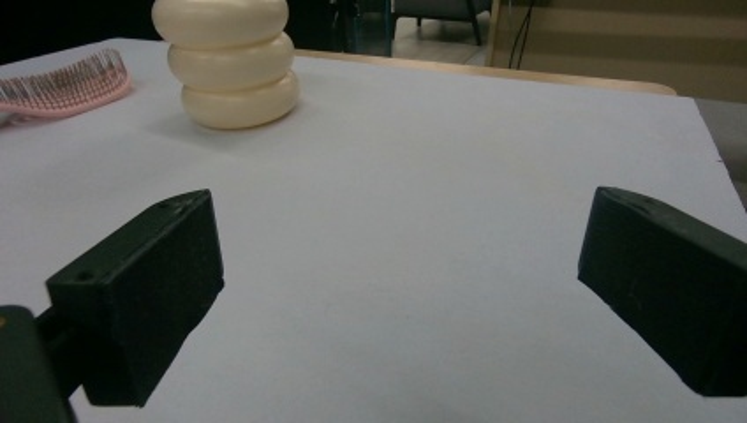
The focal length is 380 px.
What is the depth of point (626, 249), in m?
0.080
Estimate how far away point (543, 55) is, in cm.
138.2
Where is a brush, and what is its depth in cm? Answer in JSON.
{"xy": [60, 87], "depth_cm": 39.0}
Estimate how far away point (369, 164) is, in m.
0.269
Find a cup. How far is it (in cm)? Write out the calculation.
Location: (231, 60)
Edges: (169, 68), (293, 52)
Size in pixels = √((293 − 169)² + (68 − 52)²) = 125 px
Actual size ≈ 9.9 cm
Depth = focal length × actual size ÷ size in pixels = 380 × 9.9 ÷ 125 = 30.1 cm
